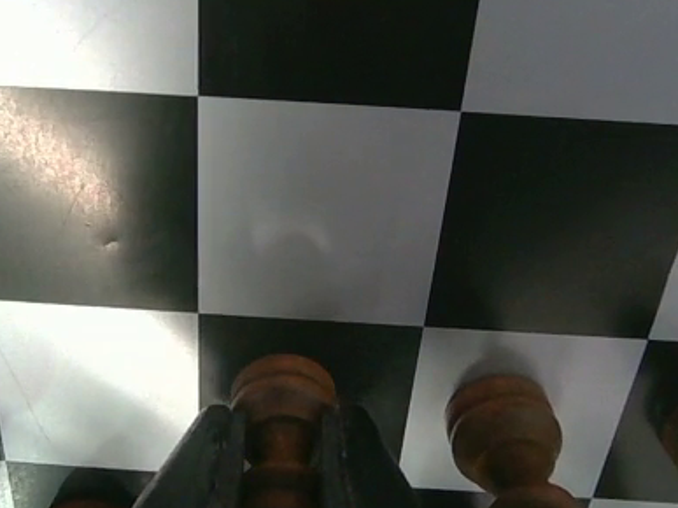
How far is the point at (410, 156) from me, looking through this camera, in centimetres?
Roughly 8.5 cm.

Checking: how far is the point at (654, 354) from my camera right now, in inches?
Roughly 4.0 in from the viewpoint.

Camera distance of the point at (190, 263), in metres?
0.092 m or so.

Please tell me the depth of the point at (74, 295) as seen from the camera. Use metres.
The depth is 0.094 m.

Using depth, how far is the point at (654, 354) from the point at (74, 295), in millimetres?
It comes to 82 mm.

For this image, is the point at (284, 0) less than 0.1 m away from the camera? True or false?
True.

